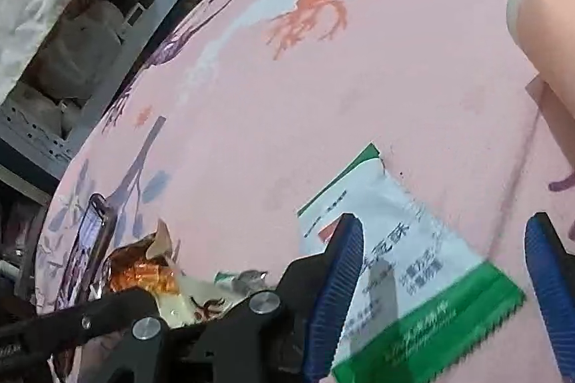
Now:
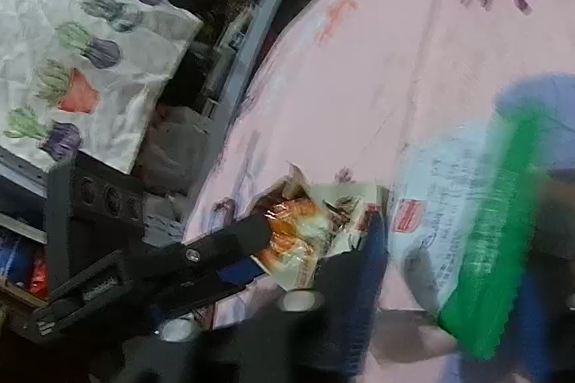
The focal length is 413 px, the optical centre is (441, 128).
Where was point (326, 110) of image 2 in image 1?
[263, 211]
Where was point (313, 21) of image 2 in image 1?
out of view
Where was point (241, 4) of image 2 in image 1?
out of view
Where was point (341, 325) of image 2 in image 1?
on the gripper
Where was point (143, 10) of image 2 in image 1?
out of view
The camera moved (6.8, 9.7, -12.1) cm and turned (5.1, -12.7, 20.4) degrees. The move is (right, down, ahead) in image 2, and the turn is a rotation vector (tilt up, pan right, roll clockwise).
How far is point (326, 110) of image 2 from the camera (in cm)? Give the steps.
In image 1: (263, 211)
Lens distortion: too large to triangulate
Depth by eye ≈ 32.5 cm
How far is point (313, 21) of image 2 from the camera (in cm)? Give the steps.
In image 1: out of view, so can't triangulate
Depth by eye ≈ 55.0 cm
